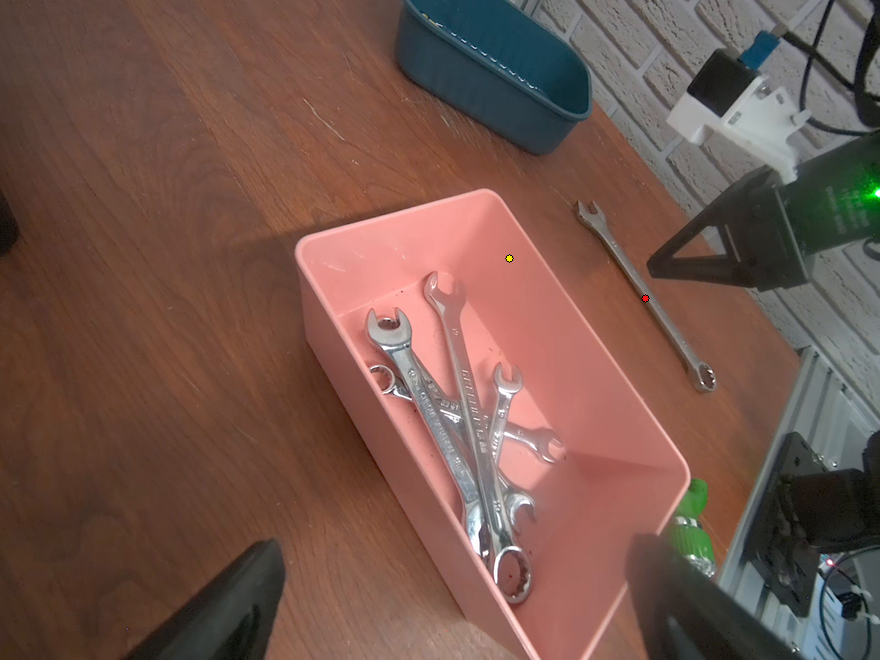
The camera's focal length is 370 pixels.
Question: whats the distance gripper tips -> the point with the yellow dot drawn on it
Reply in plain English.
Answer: My estimate: 22.1 cm.

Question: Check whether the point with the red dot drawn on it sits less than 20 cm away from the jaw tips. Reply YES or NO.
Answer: NO

